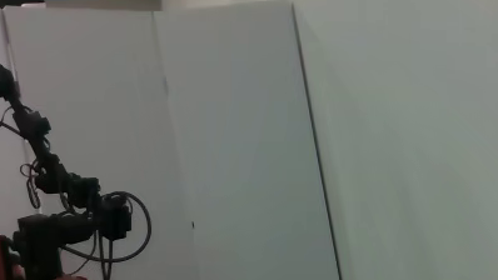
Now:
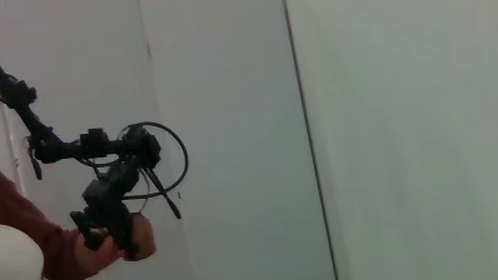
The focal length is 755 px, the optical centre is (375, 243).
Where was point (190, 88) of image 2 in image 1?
[205, 121]
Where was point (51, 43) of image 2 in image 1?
[72, 78]
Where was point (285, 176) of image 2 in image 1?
[296, 208]
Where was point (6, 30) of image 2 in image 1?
[29, 65]
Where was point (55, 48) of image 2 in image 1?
[76, 83]
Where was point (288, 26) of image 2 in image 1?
[301, 63]
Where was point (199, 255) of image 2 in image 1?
out of view
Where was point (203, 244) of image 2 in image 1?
[215, 273]
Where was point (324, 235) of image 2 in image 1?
[333, 266]
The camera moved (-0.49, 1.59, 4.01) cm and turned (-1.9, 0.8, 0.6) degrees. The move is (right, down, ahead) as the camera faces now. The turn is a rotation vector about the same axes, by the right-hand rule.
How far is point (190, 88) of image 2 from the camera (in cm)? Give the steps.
Same point in image 1: (205, 121)
Lens distortion: small
Corrected for the turn = (205, 121) rotated by (1.9, -0.8, -0.6) degrees = (191, 97)
Disparity in y = 97 - 88 = 9 px, too small to triangulate
Estimated depth: about 206.0 cm
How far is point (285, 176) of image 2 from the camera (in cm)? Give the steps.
Same point in image 1: (296, 208)
Lens distortion: small
Corrected for the turn = (296, 208) rotated by (1.9, -0.8, -0.6) degrees = (285, 184)
Disparity in y = 184 - 176 = 8 px, too small to triangulate
Estimated depth: about 210.7 cm
